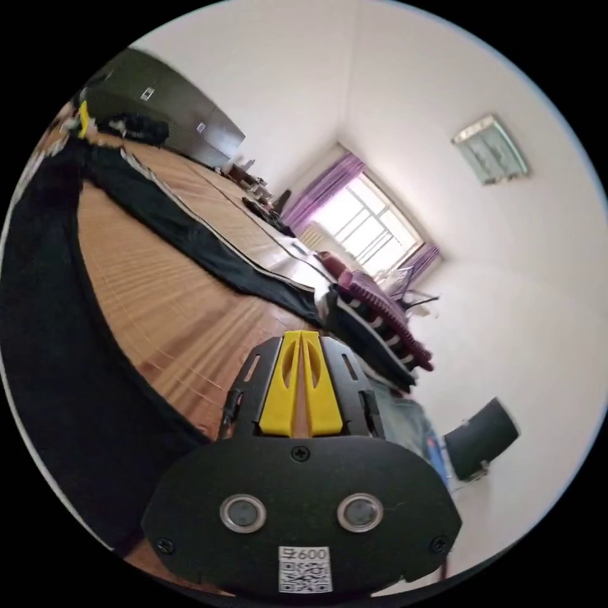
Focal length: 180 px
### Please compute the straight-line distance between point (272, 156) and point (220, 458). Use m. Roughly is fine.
~3.6 metres

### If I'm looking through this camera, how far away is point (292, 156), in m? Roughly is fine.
~2.8 metres

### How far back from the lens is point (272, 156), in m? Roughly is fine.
~2.4 metres

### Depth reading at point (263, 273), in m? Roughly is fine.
~0.5 metres

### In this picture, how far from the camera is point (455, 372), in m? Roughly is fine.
~2.1 metres

